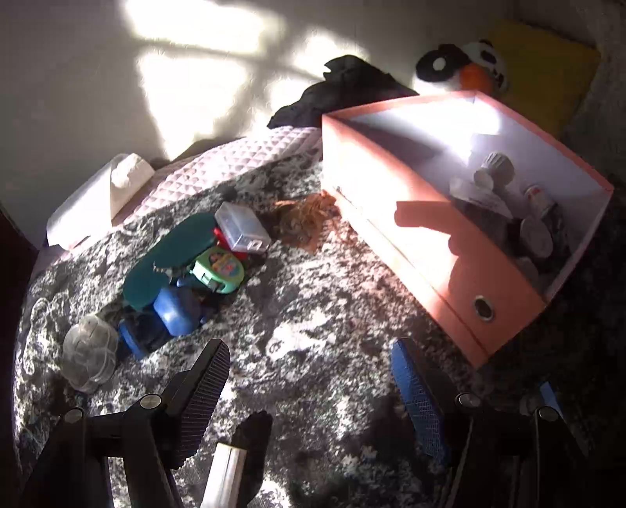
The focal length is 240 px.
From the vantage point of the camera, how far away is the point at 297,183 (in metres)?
0.41

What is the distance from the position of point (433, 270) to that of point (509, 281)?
3.16 inches

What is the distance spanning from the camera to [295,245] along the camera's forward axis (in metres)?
0.34

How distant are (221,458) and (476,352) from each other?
0.821 feet

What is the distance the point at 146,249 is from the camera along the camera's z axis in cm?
35.0

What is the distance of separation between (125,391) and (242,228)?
0.23 meters

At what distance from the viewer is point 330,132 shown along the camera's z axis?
292 millimetres

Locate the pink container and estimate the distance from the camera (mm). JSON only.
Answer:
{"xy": [438, 242], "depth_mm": 222}

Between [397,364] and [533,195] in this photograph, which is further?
[533,195]

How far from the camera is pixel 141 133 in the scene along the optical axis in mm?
493

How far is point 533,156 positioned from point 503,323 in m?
0.33

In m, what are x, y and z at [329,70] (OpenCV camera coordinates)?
(0.040, -0.452, 0.555)

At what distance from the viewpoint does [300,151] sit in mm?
463

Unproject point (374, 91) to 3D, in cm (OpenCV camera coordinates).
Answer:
(13.8, -37.9, 53.5)

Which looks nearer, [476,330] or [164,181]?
[476,330]

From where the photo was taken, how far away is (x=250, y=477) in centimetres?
18.8

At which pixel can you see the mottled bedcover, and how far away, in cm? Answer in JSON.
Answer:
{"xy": [313, 332], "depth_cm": 27.3}

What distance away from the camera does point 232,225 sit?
0.31 metres

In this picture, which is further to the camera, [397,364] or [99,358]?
[99,358]
